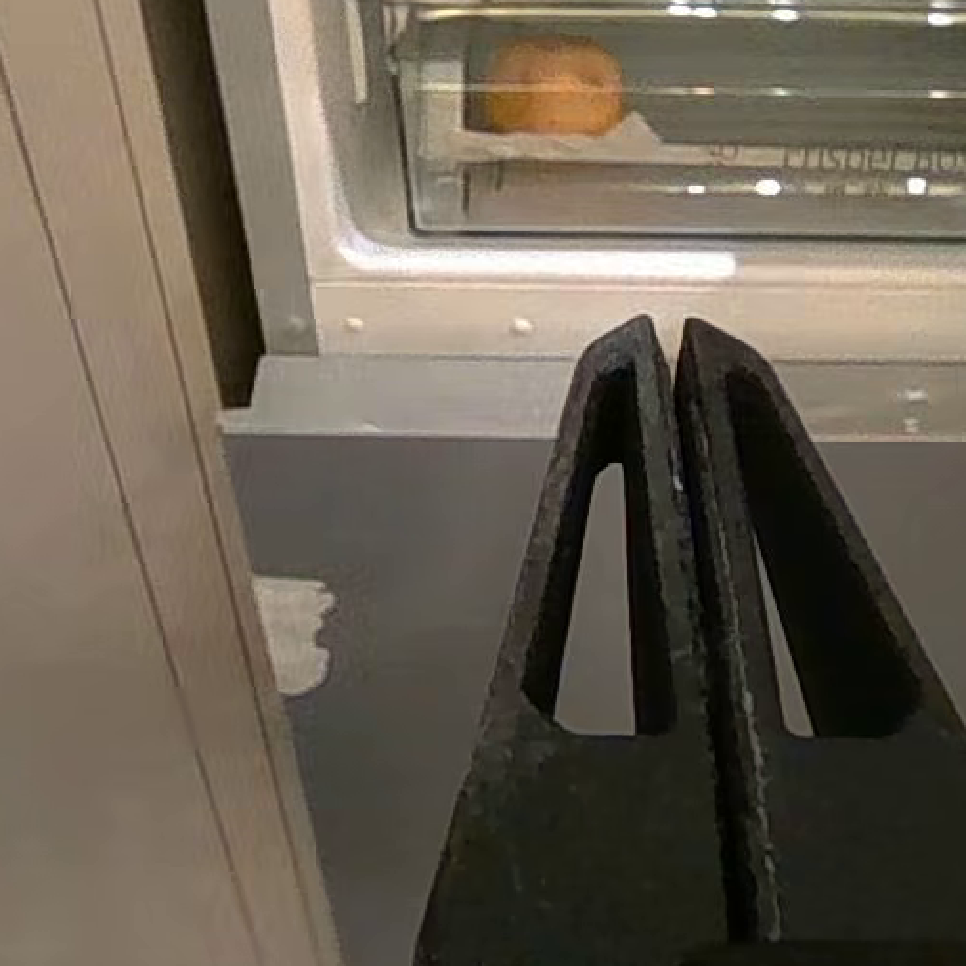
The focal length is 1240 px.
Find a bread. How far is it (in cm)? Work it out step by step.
Pixel: (555, 73)
Endpoints: (483, 86), (620, 86)
Size in the image = 620 - 483 = 137 px
Real size ≈ 6.4 cm
Depth = focal length · real size / size in the image = 1240 · 6.4 / 137 = 57.9 cm
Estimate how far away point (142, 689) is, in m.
0.840
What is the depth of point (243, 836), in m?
0.946
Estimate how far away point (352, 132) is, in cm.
58.3
